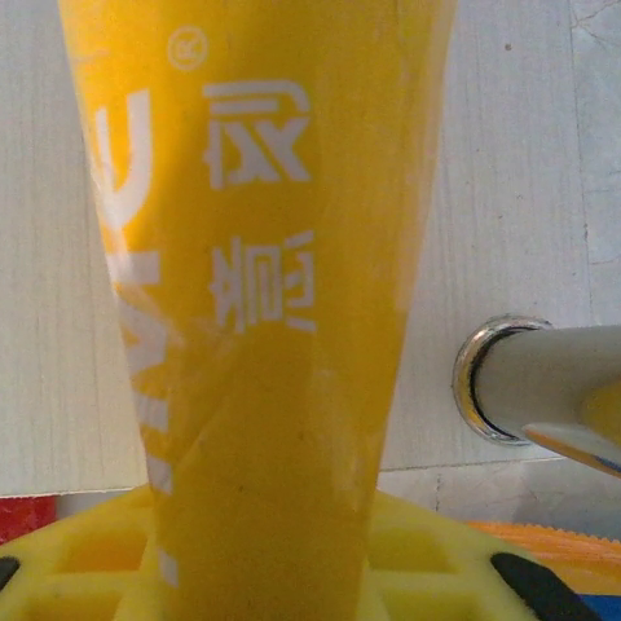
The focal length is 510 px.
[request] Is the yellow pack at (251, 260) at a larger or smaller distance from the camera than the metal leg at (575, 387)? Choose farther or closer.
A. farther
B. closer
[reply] B
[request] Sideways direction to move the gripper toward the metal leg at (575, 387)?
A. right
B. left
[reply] A
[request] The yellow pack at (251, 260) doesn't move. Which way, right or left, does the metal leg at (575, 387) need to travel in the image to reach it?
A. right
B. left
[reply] B
